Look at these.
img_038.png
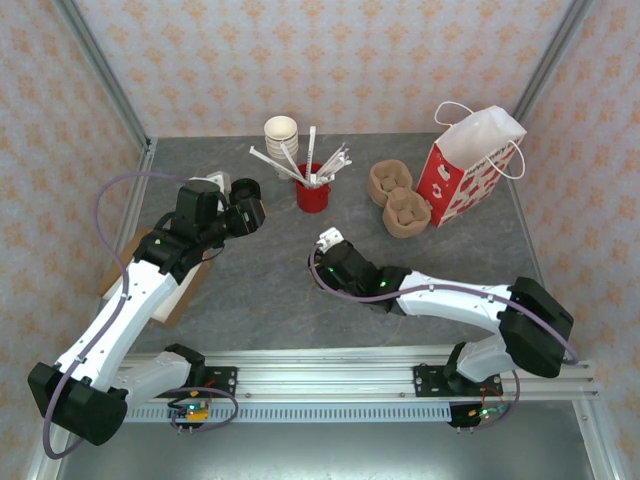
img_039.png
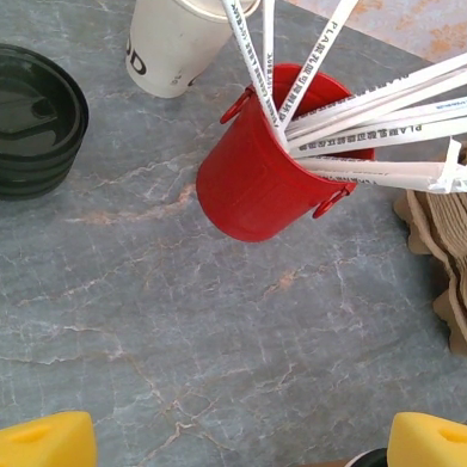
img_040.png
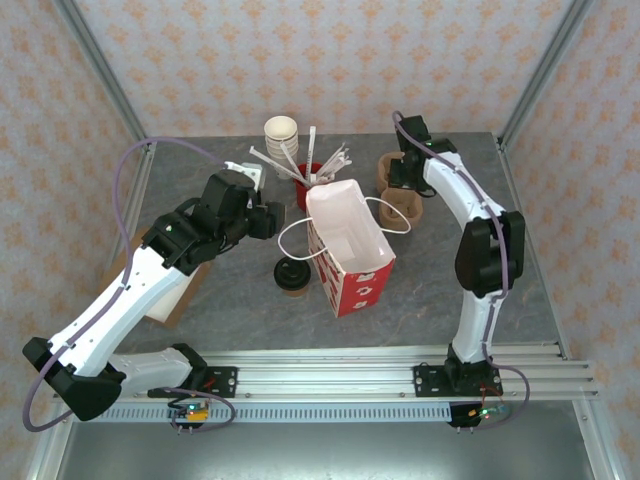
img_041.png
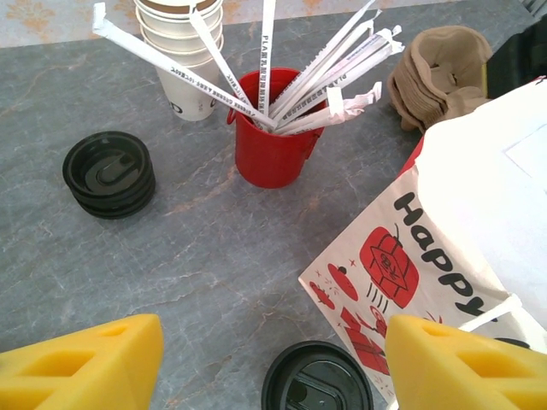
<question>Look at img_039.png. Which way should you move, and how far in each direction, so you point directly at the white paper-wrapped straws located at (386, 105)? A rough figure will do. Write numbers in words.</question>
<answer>Right: ten centimetres, up: three centimetres.</answer>
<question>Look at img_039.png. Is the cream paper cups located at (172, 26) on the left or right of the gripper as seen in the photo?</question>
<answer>Left.</answer>
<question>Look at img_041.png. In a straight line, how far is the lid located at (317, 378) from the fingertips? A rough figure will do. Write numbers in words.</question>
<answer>Nineteen centimetres.</answer>
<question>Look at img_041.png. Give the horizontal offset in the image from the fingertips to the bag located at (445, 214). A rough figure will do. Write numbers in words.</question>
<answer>Right: eight centimetres.</answer>
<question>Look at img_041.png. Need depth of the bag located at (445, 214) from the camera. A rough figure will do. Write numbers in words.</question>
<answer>Fifteen centimetres.</answer>
